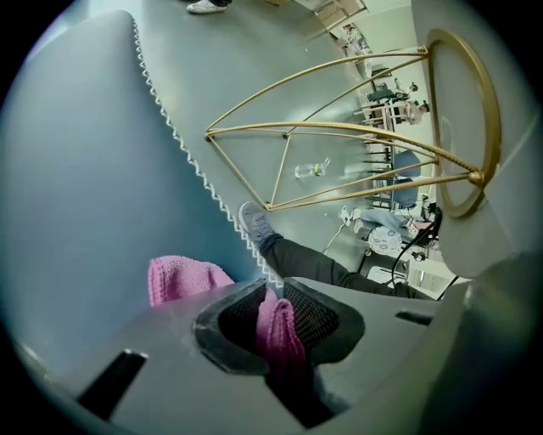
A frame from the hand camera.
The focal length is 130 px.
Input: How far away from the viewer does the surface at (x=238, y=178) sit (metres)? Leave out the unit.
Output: 0.529
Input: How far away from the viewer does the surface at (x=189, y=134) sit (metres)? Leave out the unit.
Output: 0.375
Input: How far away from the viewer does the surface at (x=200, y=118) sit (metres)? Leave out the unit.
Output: 0.384
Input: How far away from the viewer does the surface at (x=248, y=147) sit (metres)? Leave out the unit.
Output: 0.532
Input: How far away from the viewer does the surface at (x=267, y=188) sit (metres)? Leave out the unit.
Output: 0.628
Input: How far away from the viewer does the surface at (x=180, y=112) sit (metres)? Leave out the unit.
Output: 0.333
